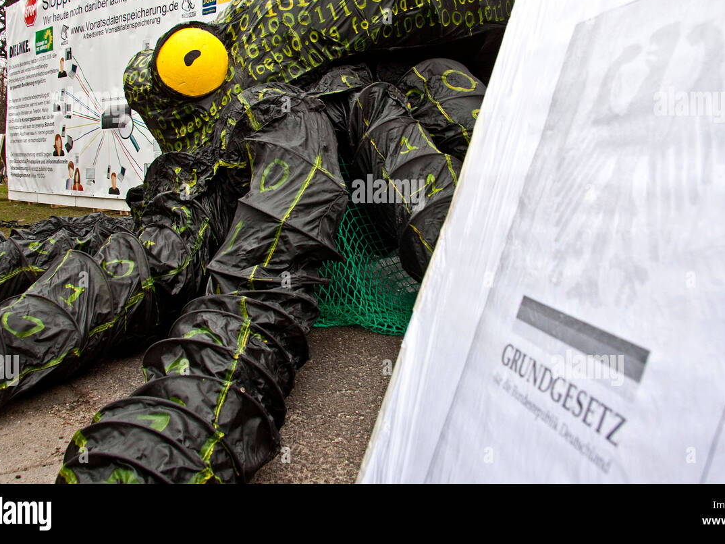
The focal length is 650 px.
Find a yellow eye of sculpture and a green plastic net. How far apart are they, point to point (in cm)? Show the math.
Yellow eye of sculpture: at (192, 62), depth ≈ 297.2 cm
Green plastic net: at (366, 280), depth ≈ 271.4 cm
Gap in the image plane ≈ 126.2 cm
Depth gap = 297.2 − 271.4 = 25.8 cm
Total distance = √(gap in the image plane² + depth gap²) = √(126.2² + 25.8²) = 128.8 cm
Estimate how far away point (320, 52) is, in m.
2.920
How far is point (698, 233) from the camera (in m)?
1.334
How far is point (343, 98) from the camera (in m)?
2.747
